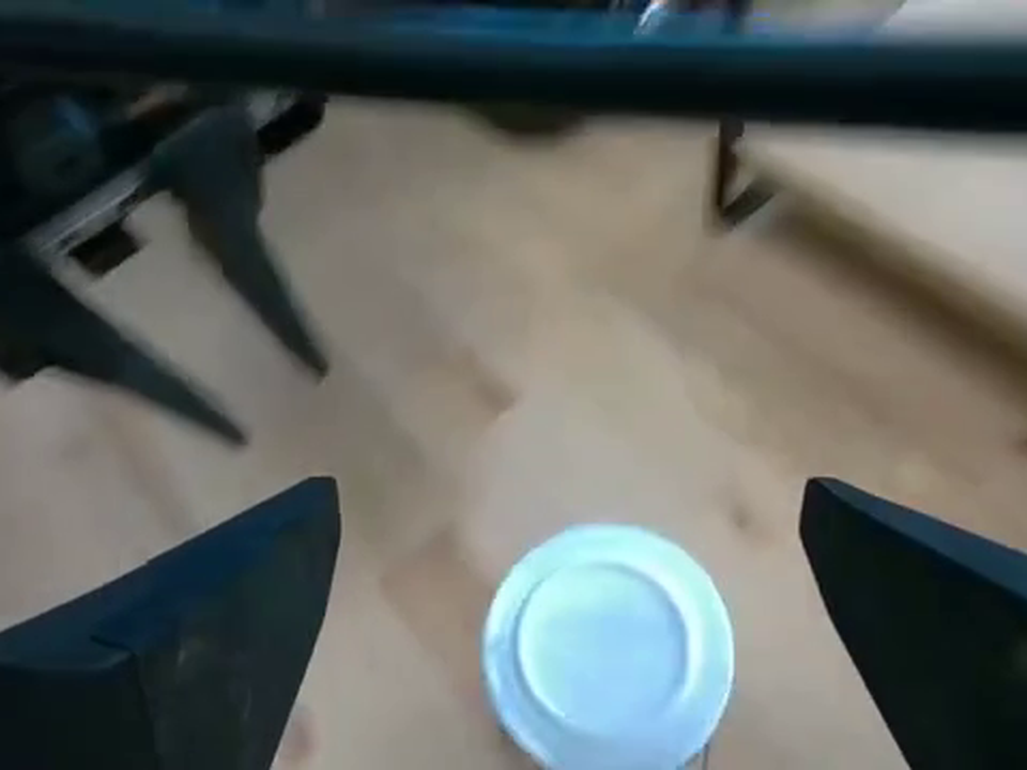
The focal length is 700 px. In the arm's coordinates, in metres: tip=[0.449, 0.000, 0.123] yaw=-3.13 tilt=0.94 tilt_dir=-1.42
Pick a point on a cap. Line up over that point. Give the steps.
Cap: pixel (608, 644)
Where the gripper would land: (587, 562)
Error right in the image ~ 0.003 m
Error up in the image ~ -0.015 m
Image right, in the arm's axes = (cos(yaw), sin(yaw)) = (cos(-3.13), sin(-3.13)) = (-1.000, -0.012)
Image up, in the arm's axes = (-sin(yaw), cos(yaw)) = (0.012, -1.000)
Move = error right * image right + error up * image up = 0.003 * (-1.000, -0.012) + (-0.015) * (0.012, -1.000) = (-0.003, 0.015) m
New position = tip + move = (0.449, 0.000) + (-0.003, 0.015) = (0.446, 0.015) m
Distance to move = sqrt((-0.003)**2 + 0.015**2) = 0.015 m
Lined up before the move (within 0.02 m)? 0.015 < 0.02, so yes
